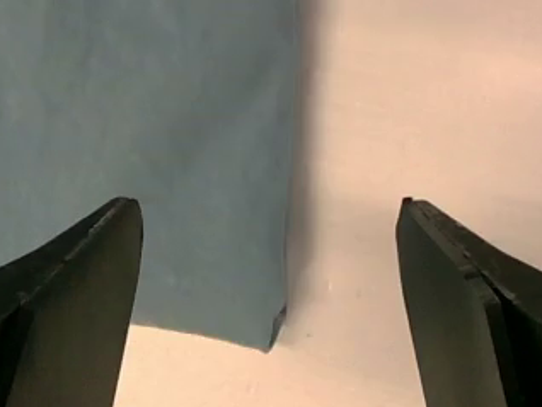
The point at 285,290 vs the point at 94,244: how much deeper into the scene is the first? Report lengths in mm. A rough figure will do.
149
The point at 50,235 vs the point at 46,329: how much deeper into the scene is the first? Report lengths in mm. A rough figure will do.
183
How far is the point at 224,33 from me, looking through this camera? Report lengths in mm. A rough figure will do.
236
If you measured straight from the point at 46,329 to the point at 94,244 with a ruler, what would you get? Report lengths in mm. A rough figure will do.
25
